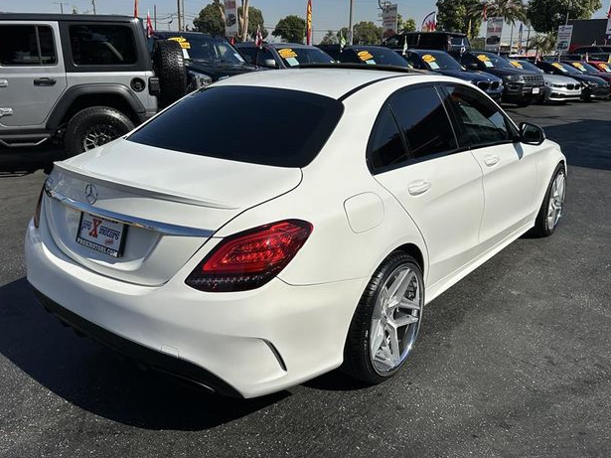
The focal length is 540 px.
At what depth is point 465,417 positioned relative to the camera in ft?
8.47

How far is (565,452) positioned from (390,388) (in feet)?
2.74

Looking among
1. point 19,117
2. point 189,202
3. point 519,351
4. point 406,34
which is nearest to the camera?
point 189,202

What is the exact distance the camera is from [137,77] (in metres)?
6.90

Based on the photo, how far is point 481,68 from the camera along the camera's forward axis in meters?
16.7

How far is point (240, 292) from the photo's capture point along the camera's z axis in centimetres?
210

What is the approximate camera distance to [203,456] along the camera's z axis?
2.30 meters

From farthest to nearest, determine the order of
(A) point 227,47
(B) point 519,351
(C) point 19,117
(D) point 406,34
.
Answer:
(D) point 406,34 → (A) point 227,47 → (C) point 19,117 → (B) point 519,351

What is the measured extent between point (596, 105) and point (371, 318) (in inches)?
784

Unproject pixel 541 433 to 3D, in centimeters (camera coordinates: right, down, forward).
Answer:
(108, 94, 247)

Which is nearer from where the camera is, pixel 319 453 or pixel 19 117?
pixel 319 453

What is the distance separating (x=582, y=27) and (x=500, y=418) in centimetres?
6492

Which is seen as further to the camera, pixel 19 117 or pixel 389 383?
pixel 19 117

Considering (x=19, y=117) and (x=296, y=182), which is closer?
(x=296, y=182)

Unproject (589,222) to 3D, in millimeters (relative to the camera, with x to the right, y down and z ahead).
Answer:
(3065, -75, 5829)

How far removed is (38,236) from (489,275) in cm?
323

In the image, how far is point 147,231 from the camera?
2.24 metres

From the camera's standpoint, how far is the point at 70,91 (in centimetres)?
658

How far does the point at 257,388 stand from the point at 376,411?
708 mm

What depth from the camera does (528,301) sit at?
3.87 m

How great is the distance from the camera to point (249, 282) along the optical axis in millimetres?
2111

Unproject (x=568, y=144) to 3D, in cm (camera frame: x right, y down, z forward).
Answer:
(525, -169, 1078)

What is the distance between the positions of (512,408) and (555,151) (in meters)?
3.04
